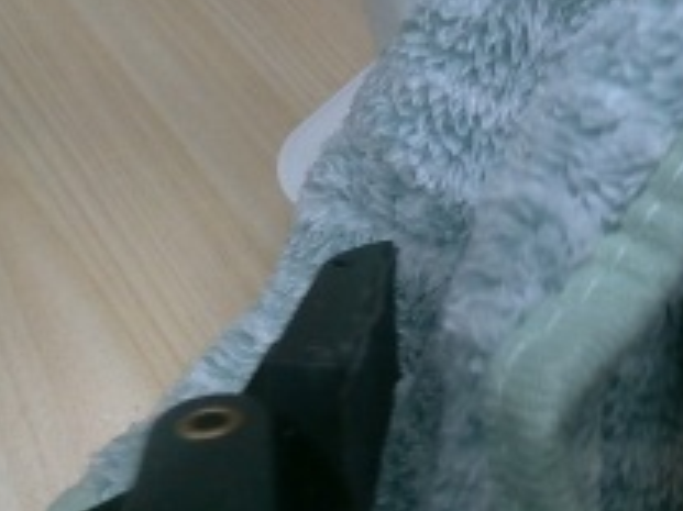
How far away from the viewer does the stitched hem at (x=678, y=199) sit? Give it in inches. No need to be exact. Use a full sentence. The camera sees the stitched hem at (x=678, y=199) at a depth of 3 inches.
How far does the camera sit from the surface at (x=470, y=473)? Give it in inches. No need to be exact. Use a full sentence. The surface at (x=470, y=473) sits 3 inches from the camera.
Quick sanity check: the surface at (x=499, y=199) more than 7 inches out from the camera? nope
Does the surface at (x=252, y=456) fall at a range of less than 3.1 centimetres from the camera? nope
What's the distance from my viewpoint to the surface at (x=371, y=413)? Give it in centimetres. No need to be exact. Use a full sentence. The surface at (x=371, y=413) appears at a camera distance of 8 centimetres.
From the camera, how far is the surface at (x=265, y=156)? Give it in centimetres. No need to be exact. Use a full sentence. The z-distance from the camera to the surface at (x=265, y=156) is 18 centimetres.
